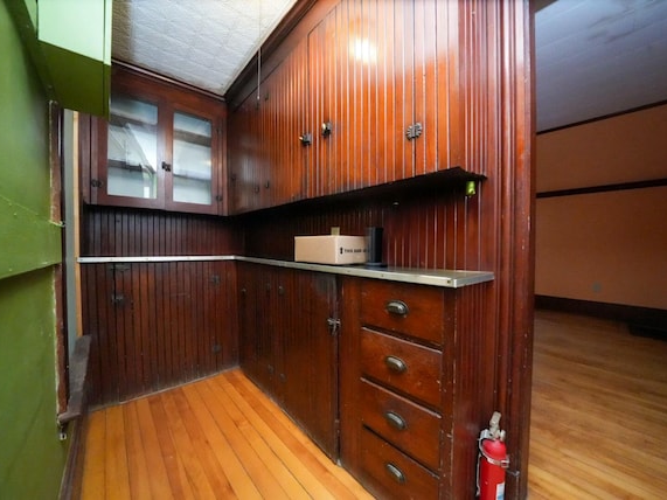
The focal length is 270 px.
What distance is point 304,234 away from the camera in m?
2.14

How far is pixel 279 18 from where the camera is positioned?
1.67 m

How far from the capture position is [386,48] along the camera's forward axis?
3.89ft

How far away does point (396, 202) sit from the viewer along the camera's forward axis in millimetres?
1477

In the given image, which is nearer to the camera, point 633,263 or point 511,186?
point 511,186

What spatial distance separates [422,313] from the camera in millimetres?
986

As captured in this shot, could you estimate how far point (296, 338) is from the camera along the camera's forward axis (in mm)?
1678

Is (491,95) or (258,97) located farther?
(258,97)

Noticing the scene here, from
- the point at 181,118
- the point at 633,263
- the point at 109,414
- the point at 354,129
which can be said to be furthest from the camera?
the point at 633,263

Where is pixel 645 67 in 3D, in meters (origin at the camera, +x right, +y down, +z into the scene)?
(3.19, -1.86, 2.57)

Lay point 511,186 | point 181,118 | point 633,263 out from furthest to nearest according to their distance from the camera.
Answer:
point 633,263 → point 181,118 → point 511,186

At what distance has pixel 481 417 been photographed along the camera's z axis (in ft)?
3.57

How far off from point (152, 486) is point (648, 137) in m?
6.09

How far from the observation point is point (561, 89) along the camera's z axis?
9.91 ft

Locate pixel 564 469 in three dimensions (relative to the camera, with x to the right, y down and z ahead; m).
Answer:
(1.15, 1.08, 1.26)

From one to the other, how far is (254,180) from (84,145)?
1142 millimetres

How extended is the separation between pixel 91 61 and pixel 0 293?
73 centimetres

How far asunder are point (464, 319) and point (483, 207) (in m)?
0.50

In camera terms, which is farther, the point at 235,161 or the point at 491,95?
the point at 235,161

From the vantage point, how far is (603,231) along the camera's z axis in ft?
12.2

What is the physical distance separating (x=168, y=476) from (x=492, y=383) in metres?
1.63

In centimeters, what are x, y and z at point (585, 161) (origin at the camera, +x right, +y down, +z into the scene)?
(385, -134, 388)

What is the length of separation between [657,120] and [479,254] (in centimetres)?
454
